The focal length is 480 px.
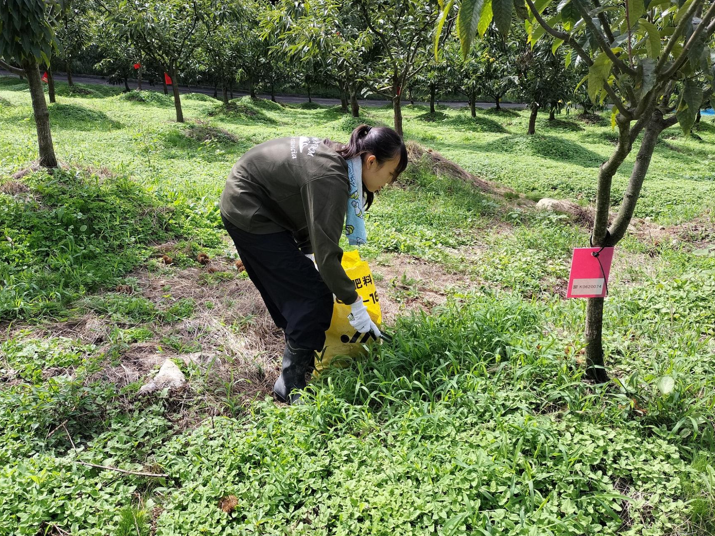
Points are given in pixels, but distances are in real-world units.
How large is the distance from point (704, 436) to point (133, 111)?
16539 millimetres

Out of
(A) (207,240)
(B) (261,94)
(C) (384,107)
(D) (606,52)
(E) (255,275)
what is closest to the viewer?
(D) (606,52)

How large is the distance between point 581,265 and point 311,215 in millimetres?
1261

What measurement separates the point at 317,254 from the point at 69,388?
1467 mm

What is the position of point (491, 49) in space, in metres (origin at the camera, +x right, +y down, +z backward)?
(4.39, -7.19, -16.21)

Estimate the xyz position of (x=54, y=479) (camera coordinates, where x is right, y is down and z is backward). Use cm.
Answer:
(-124, 86, -193)

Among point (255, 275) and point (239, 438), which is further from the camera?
point (255, 275)

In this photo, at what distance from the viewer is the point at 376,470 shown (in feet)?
6.51

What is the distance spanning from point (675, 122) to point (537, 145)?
11020 millimetres

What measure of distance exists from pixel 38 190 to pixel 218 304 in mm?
2444

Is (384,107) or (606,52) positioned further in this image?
(384,107)

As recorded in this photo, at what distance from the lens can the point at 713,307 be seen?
10.5 ft

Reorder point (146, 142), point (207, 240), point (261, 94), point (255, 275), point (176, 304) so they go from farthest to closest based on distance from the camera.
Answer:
1. point (261, 94)
2. point (146, 142)
3. point (207, 240)
4. point (176, 304)
5. point (255, 275)

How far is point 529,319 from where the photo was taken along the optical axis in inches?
118

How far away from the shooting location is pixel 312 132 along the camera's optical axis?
13330 mm

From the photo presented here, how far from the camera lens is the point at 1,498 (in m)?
1.80

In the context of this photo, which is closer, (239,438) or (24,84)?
(239,438)

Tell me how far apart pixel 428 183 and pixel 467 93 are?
14.9 m

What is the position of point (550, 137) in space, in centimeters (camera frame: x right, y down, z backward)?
(499, -335, -1272)

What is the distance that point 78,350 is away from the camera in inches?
109

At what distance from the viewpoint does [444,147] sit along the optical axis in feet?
40.4

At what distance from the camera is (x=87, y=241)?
4.02 metres

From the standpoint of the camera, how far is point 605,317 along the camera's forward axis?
3.10 meters
